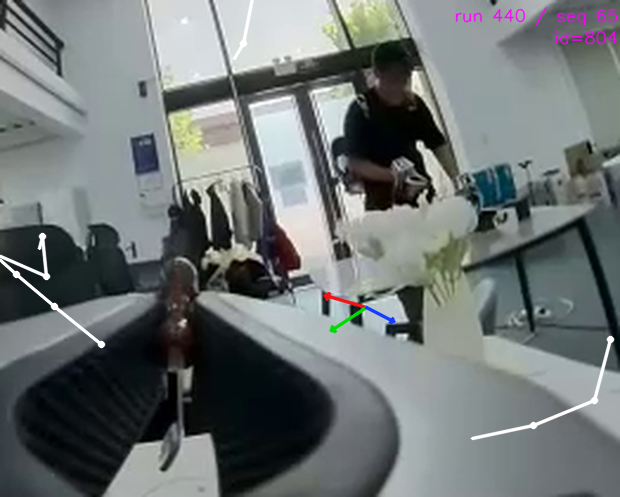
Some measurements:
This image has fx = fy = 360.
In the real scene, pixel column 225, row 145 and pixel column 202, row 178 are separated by 1.6 ft, point to point.
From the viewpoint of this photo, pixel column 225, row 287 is 12.2 ft away.
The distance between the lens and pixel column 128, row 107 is 11.6 ft.
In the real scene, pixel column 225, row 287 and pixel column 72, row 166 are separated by 7.4 ft, point to point.
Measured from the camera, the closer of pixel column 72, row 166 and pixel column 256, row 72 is pixel column 72, row 166.
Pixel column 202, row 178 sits 12.8 ft from the camera.
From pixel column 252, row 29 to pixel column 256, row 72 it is 2.1 ft.
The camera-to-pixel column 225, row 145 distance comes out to 13.1 ft.
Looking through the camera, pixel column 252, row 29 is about 13.0 ft away.
